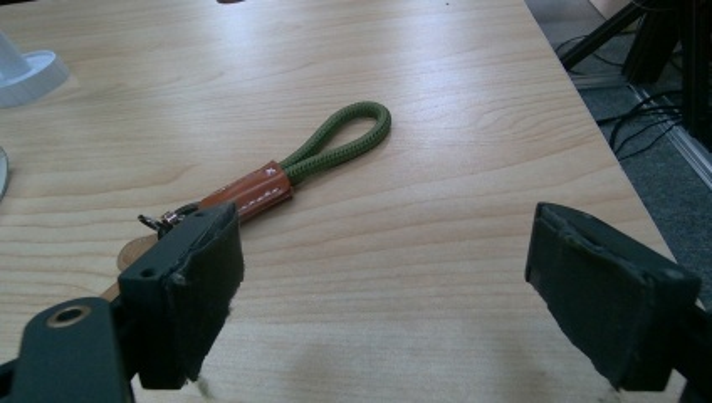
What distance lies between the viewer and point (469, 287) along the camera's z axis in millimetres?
124

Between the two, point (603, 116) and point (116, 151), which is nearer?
point (116, 151)

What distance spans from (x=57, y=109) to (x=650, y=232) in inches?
13.82

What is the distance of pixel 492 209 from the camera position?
145mm

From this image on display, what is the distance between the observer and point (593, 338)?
0.070 meters

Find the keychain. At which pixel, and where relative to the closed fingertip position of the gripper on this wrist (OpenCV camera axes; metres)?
[309, 163], offset (-0.030, -0.024, 0.055)

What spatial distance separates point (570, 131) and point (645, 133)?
3.815ft

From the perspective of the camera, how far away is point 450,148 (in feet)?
0.563

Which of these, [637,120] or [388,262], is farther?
[637,120]

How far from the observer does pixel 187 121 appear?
222 mm

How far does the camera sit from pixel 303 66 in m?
0.246

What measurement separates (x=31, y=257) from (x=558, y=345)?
217 millimetres

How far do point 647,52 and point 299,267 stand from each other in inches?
55.37

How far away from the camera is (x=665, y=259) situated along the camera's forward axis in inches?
2.52

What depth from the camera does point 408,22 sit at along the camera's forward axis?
26.7 cm

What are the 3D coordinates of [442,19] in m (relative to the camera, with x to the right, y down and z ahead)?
(0.063, -0.132, 0.263)

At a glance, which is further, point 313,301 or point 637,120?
point 637,120

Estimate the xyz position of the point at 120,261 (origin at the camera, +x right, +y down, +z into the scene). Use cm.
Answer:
(-9.9, 2.5, 15.3)
